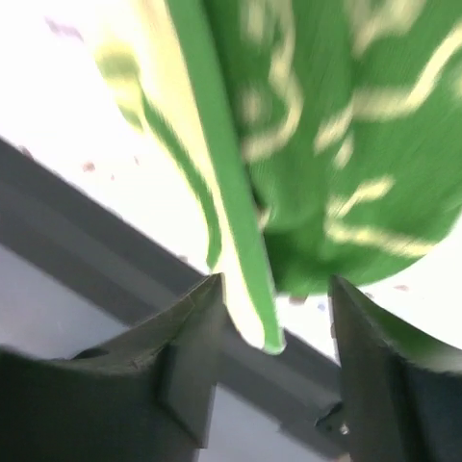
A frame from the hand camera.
Q1. Is the green towel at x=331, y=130 located on the left relative to the gripper in this image?
A1. No.

Q2. How far ahead along the tool axis is the green towel from the TCP in millimeters? Just the number.
A2. 88

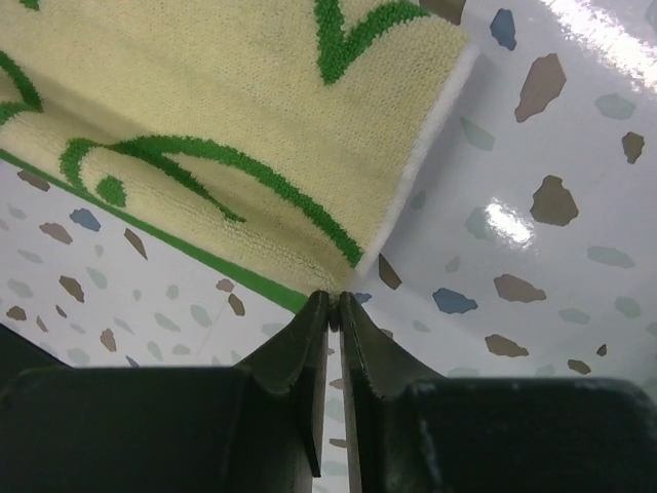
Q3. Is the towel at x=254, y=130 located on the left relative to the gripper in this image?
A3. Yes.

Q4. How far ahead along the tool axis is the towel from the TCP in millimeters? Just the number.
A4. 43

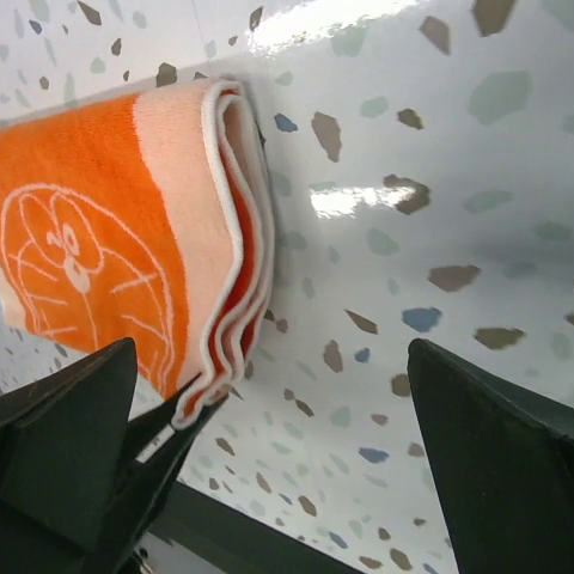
Q5. Is the towel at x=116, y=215 located on the left relative to the gripper in this image?
A5. Yes.

Q6. How far ahead along the tool axis is the towel from the TCP in millimeters? Just the number.
A6. 123

